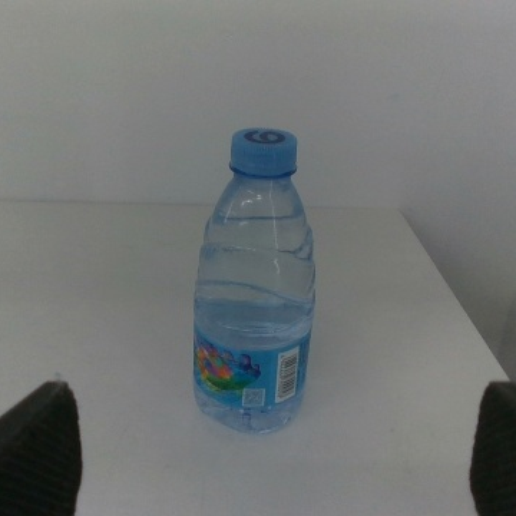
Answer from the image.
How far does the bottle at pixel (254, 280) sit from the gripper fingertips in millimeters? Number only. 207
